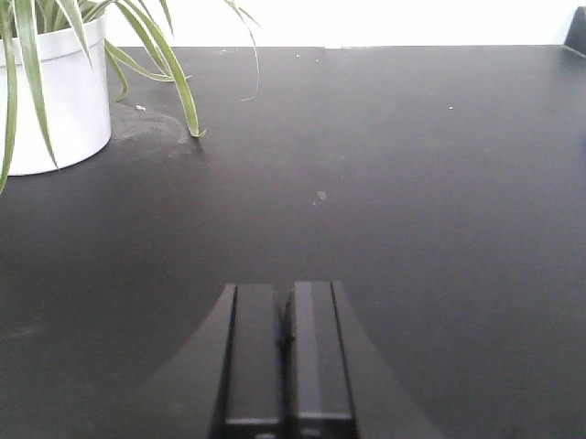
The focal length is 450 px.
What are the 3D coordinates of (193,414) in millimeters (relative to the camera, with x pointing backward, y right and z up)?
(-70, -14, -33)

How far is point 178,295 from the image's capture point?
0.309 m

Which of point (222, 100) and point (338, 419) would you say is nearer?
point (338, 419)

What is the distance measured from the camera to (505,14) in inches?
31.95

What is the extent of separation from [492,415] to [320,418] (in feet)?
0.690

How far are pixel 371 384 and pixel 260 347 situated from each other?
25 mm

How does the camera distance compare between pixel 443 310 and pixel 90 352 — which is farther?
pixel 443 310

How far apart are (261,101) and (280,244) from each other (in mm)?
294

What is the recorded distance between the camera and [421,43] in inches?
32.52

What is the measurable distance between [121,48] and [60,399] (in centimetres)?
68.8

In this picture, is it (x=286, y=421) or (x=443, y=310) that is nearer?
(x=286, y=421)

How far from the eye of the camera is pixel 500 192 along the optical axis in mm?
422

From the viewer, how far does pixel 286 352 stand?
9.9 cm

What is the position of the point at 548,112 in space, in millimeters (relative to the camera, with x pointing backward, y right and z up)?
(-575, 330, 112)

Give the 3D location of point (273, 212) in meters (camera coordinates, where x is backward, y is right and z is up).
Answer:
(-0.392, -0.011, -0.010)

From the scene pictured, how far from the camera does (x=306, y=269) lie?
0.332 meters

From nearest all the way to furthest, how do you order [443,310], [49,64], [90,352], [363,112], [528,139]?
[90,352] < [443,310] < [49,64] < [528,139] < [363,112]

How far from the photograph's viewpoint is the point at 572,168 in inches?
18.10

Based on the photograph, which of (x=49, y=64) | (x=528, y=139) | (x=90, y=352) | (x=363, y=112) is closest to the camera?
(x=90, y=352)

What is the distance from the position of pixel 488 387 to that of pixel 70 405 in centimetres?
23.0

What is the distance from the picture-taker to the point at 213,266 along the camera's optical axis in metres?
0.334

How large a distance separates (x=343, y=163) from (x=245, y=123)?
0.143 meters

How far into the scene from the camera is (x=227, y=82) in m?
0.654
